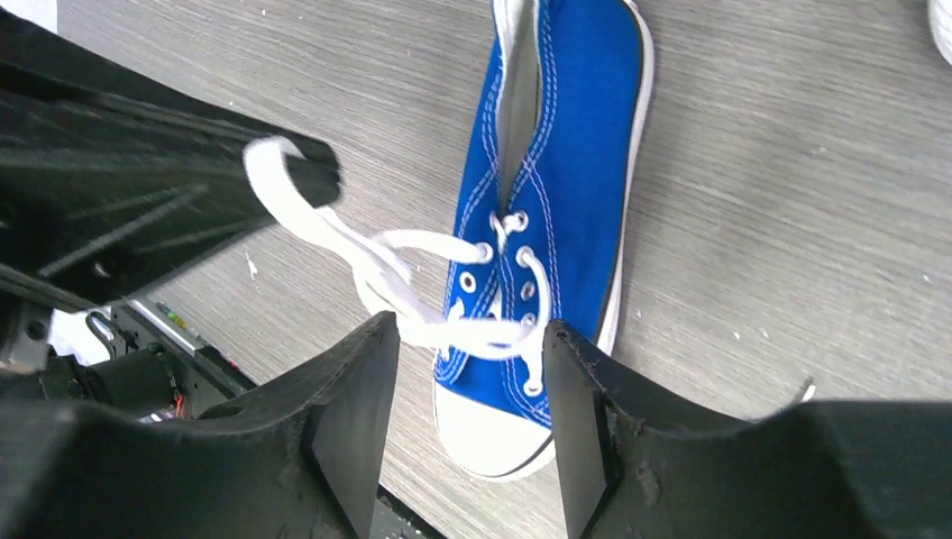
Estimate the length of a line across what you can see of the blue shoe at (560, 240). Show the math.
Actual span ~ 7.5 cm
Opposite edges: (456, 225), (621, 249)
Apparent span = sqrt((621 - 456)**2 + (249 - 225)**2) = 167 px
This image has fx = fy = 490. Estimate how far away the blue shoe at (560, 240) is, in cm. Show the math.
Distance from the camera = focal length * actual span / apparent span = 490 * 7.5 / 167 = 22.0 cm
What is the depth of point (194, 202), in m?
0.130
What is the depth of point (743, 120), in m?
0.207
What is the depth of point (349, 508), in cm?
9.6
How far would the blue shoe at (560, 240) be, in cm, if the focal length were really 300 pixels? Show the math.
Distance from the camera = focal length * actual span / apparent span = 300 * 7.5 / 167 = 13.5 cm
